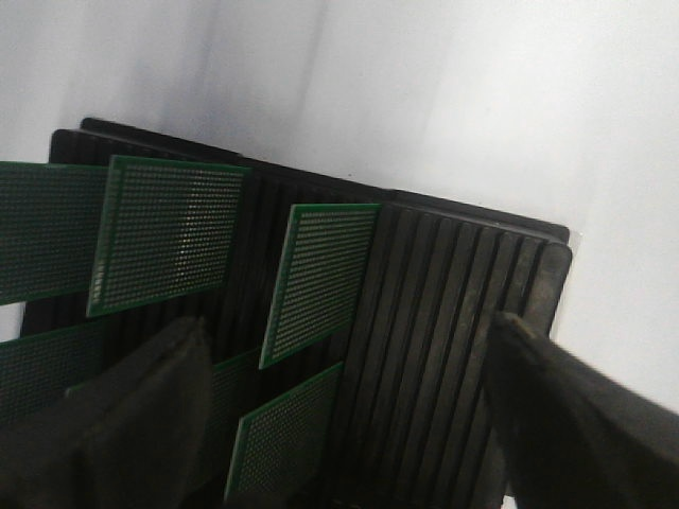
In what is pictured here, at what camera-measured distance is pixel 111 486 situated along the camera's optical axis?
3.05 inches

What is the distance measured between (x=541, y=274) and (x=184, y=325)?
6.95 inches

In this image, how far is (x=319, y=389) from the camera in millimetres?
239

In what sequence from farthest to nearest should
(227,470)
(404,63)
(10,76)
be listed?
1. (10,76)
2. (404,63)
3. (227,470)

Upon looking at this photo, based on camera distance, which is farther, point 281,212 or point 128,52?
point 128,52

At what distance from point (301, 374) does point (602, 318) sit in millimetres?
154

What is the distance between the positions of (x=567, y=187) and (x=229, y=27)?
197 millimetres

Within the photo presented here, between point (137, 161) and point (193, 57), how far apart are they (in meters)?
0.118

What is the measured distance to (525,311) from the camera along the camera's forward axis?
23.8 cm

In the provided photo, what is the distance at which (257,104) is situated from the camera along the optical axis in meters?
0.283

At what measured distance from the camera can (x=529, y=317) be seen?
0.238 m

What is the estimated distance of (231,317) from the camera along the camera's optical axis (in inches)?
10.13

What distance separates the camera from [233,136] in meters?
0.285

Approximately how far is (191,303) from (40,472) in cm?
20.0

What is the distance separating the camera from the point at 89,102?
0.293m

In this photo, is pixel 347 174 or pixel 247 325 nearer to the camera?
pixel 247 325

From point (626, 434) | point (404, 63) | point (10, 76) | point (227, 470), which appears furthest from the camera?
point (10, 76)

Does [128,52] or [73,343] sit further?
[128,52]

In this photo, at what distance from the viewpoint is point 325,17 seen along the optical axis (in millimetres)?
278

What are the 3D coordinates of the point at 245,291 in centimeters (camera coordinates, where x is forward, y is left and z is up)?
(25.5, 4.7, -3.0)

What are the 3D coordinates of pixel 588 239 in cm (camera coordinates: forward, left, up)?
(26.5, -12.5, -0.4)

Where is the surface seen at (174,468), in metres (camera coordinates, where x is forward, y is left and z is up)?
(0.098, 0.031, -0.044)

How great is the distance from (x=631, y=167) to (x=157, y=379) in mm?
253
